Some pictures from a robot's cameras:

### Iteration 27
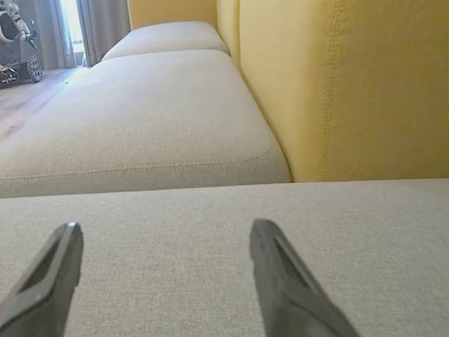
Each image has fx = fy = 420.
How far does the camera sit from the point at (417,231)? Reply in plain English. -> 39.6 centimeters or so.
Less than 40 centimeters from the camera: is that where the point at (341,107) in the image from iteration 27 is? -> no

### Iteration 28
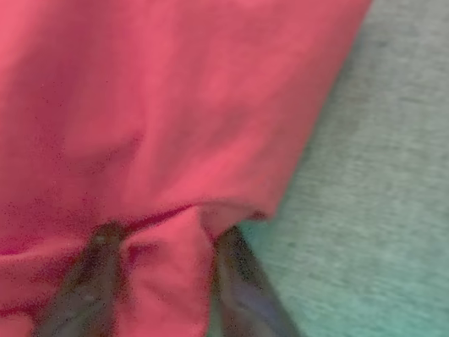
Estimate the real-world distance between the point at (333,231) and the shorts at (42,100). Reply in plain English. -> Close to 6.9 centimeters.
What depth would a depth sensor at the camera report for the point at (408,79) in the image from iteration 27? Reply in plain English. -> Somewhere near 59.6 centimeters.
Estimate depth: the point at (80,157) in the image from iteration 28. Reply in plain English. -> 9.2 centimeters from the camera.

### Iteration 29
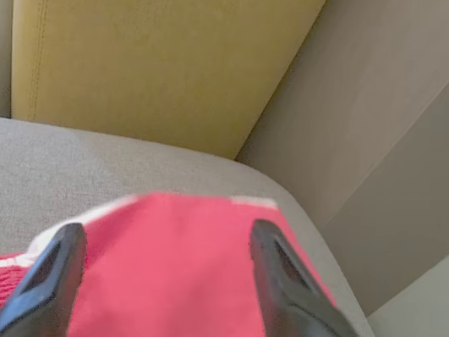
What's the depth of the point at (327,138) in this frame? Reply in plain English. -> Close to 47.6 centimeters.
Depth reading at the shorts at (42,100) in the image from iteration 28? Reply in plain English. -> 8.6 centimeters or so.

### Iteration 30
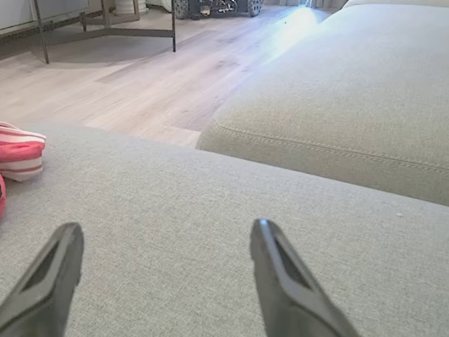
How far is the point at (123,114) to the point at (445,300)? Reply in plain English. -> Just about 146.0 centimeters.
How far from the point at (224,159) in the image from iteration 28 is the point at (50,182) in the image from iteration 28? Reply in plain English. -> Close to 3.9 centimeters.

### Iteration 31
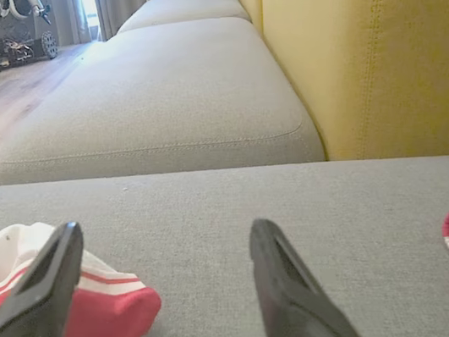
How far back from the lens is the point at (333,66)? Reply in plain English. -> Around 64.1 centimeters.
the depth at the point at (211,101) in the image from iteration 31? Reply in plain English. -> 73.4 centimeters or so.
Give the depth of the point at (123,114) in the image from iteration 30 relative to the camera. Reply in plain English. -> Close to 160.8 centimeters.

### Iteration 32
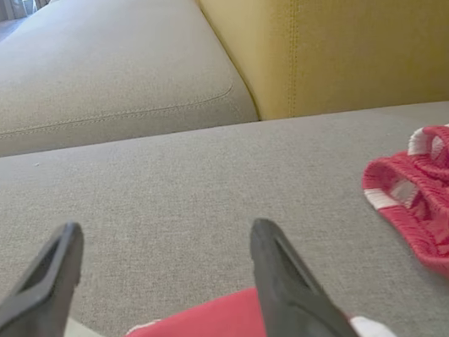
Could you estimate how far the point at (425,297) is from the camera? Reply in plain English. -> 22.4 centimeters from the camera.
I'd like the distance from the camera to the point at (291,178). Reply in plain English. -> Around 32.6 centimeters.
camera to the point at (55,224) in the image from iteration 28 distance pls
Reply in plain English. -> The point at (55,224) in the image from iteration 28 sits about 9.2 centimeters away.
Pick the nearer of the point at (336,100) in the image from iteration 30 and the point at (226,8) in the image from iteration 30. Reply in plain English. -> Looks like the point at (336,100) in the image from iteration 30.
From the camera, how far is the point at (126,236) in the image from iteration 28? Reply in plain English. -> The point at (126,236) in the image from iteration 28 sits about 9.7 centimeters away.
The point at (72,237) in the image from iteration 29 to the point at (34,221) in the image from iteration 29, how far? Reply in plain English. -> About 19.5 centimeters, straight-line.
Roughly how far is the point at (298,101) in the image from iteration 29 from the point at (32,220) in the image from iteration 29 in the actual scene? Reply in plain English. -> ~34.6 centimeters
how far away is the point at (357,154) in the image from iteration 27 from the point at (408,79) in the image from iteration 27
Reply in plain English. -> About 11.7 centimeters.
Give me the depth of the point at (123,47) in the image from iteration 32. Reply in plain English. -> Around 78.2 centimeters.
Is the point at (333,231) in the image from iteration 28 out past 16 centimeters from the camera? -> no
